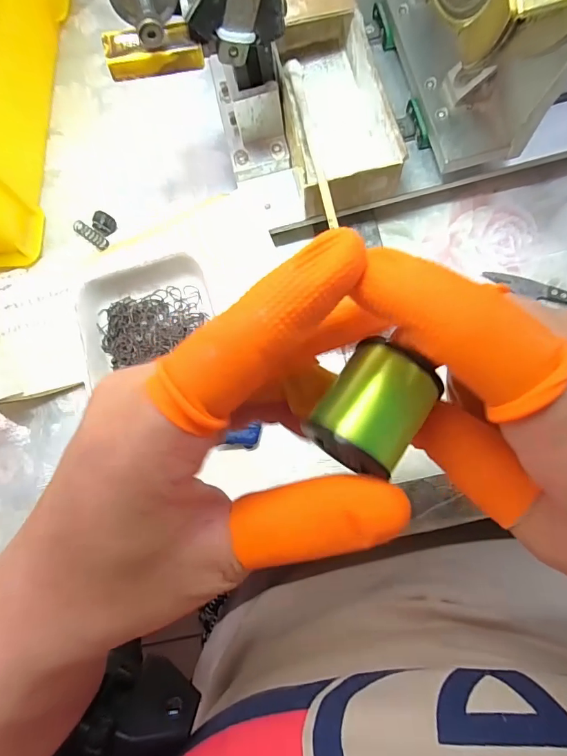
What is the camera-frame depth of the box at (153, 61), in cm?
17.4
